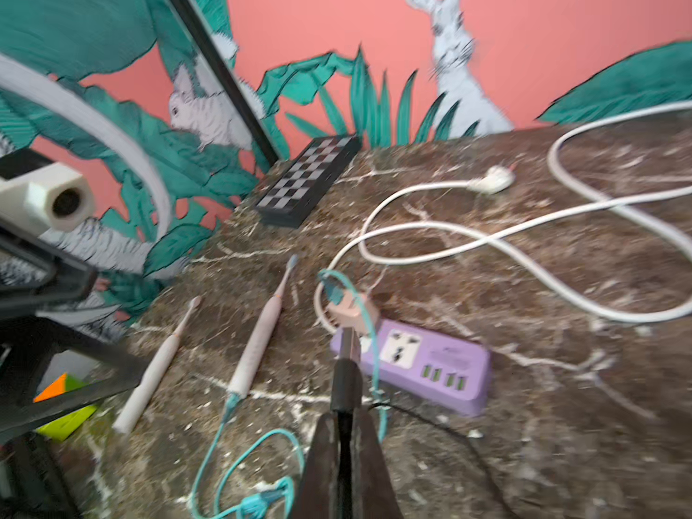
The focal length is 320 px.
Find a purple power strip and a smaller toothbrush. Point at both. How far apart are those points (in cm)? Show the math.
Purple power strip: at (434, 365), depth ≈ 28.7 cm
Smaller toothbrush: at (239, 386), depth ≈ 37.8 cm
Gap across the image ≈ 21.3 cm
Depth gap = 37.8 - 28.7 = 9.1 cm
Distance = √(gap across the image² + depth gap²) = √(21.3² + 9.1²) = 23.2 cm
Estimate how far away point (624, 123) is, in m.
0.432
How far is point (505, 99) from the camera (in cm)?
51.1
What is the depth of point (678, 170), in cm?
35.2
